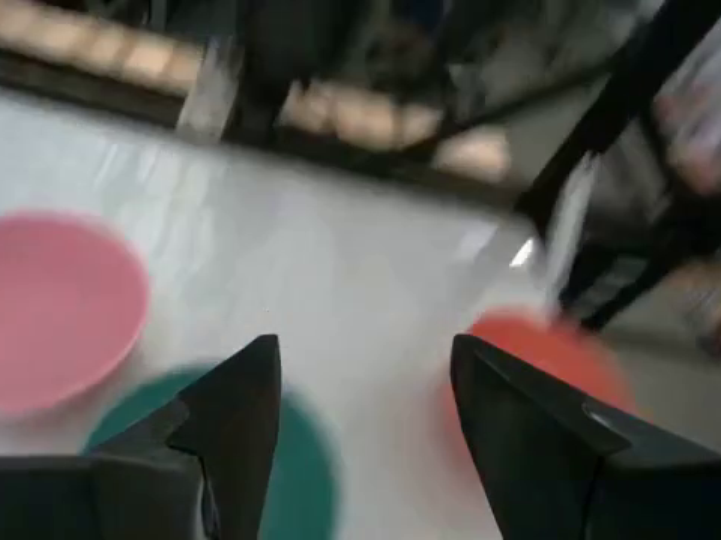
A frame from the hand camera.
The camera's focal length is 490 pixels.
The depth at the spot at (649, 60) is 53.0 centimeters.
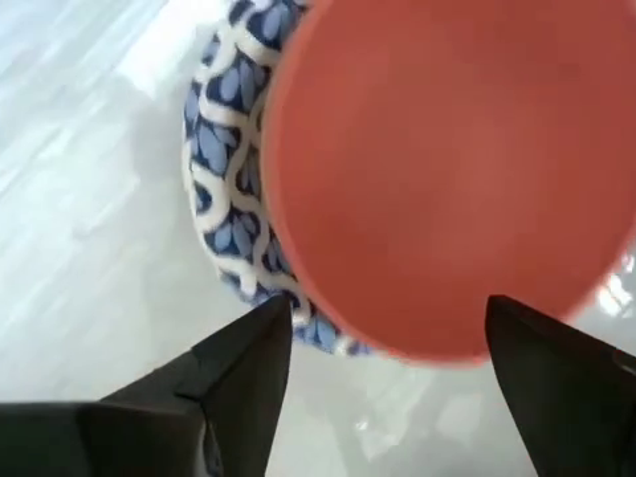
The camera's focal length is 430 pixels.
The depth at the spot at (5, 114) is 19.6 centimeters.
